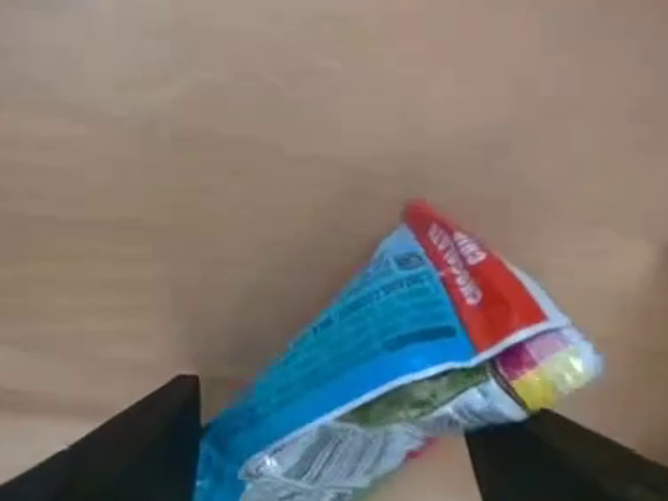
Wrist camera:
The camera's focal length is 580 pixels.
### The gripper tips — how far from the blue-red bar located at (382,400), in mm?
22 millimetres

